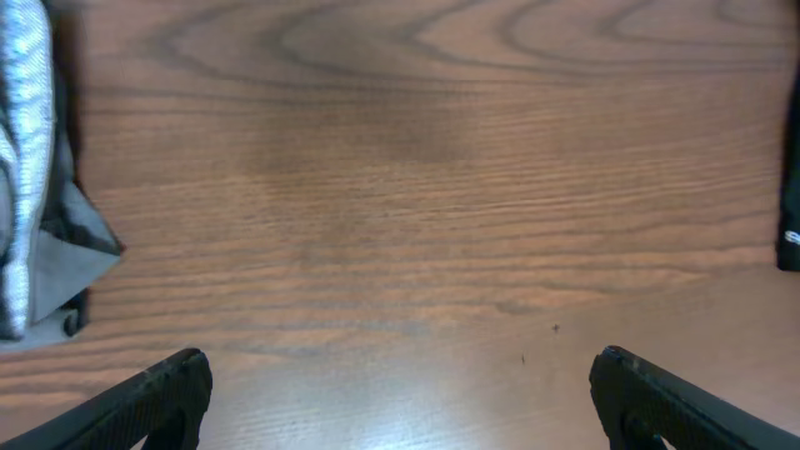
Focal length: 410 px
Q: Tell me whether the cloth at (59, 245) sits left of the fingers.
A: yes
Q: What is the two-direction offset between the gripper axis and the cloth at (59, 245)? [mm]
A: 219 left, 52 down
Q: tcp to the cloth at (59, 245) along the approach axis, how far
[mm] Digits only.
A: 153
